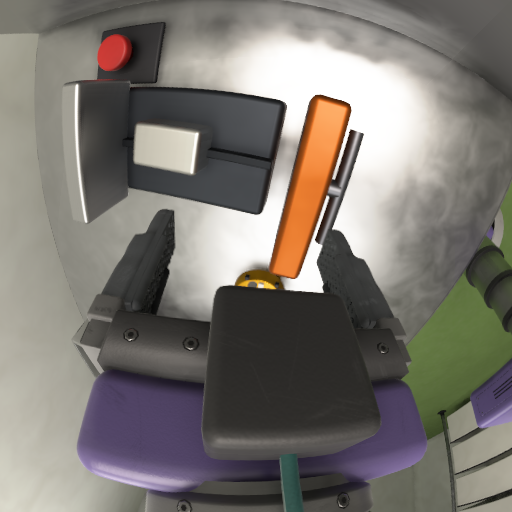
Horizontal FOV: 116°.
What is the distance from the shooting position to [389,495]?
253.8 centimetres

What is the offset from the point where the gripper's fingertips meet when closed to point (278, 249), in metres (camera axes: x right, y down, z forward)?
(0.023, 0.006, 0.059)

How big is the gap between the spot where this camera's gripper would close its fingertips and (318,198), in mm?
66

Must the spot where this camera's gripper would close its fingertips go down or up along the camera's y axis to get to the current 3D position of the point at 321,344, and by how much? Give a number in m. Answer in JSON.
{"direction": "down", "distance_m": 0.029}

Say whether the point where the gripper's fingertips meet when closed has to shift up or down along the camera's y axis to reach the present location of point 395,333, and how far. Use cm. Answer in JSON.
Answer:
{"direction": "down", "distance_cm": 4.3}

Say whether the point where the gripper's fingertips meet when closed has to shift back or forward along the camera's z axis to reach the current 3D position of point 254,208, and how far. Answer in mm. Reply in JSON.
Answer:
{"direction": "forward", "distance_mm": 139}

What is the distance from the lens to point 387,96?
9.02 inches

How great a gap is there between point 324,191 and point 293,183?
0.079ft

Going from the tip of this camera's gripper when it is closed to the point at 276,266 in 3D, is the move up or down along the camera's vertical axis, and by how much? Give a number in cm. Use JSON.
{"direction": "down", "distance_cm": 2.1}

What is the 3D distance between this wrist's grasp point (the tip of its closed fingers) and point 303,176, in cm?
6.3

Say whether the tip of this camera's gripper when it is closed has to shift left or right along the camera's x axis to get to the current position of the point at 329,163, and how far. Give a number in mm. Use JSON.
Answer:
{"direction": "right", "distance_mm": 56}

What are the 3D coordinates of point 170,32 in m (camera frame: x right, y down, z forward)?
(-0.109, -0.286, 0.221)

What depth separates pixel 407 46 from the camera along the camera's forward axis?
0.19m

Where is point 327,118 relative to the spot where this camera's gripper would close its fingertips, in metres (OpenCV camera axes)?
(0.052, -0.082, -0.007)

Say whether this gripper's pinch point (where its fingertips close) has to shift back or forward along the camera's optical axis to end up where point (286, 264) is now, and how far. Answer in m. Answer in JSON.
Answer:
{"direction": "forward", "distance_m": 0.065}

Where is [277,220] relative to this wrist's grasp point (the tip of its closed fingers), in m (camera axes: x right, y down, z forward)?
(0.033, -0.038, 0.191)

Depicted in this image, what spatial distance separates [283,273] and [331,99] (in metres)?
0.15

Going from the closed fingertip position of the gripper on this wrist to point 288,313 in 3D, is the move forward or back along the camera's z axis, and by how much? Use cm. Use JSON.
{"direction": "back", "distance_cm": 10.6}

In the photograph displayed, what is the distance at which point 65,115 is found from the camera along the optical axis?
0.17 meters

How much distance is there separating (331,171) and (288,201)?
1.61 inches
